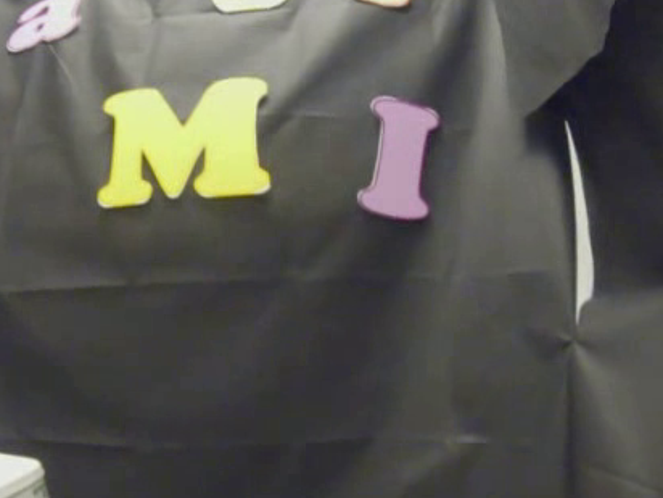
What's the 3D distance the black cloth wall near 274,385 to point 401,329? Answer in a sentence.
The distance from the black cloth wall near 274,385 to point 401,329 is 0.302 m.
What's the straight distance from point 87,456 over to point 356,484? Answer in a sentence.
A straight line from point 87,456 to point 356,484 would be 0.632 m long.
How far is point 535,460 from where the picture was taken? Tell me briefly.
The camera is separated from point 535,460 by 0.876 m.
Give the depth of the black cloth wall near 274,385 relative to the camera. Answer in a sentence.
The z-distance from the camera to the black cloth wall near 274,385 is 1.051 m.
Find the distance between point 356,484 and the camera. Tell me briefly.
The range from the camera to point 356,484 is 1.023 m.
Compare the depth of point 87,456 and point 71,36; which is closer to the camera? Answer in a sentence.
When point 87,456 and point 71,36 are compared by distance to the camera, the closer is point 87,456.
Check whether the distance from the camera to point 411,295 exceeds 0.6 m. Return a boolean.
True
